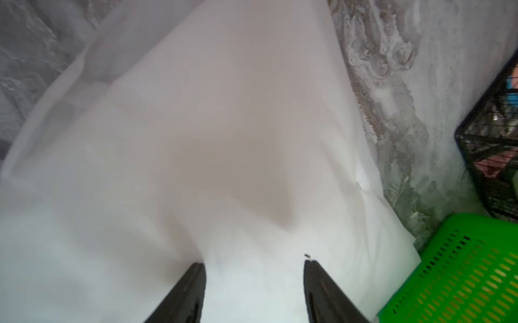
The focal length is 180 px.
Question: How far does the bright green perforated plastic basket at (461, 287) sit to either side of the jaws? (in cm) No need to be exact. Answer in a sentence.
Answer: The sideways correction needed to align the end effector with the bright green perforated plastic basket at (461, 287) is 24 cm right.

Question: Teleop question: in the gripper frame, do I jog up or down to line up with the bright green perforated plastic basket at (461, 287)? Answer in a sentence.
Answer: In gripper coordinates, pointing straight at the bright green perforated plastic basket at (461, 287) requires the gripper to move down.

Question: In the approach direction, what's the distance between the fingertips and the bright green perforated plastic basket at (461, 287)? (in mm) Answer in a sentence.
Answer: Ignoring sideways offset, the bright green perforated plastic basket at (461, 287) is ahead of the fingertips along the gripper's axis by 65 mm.

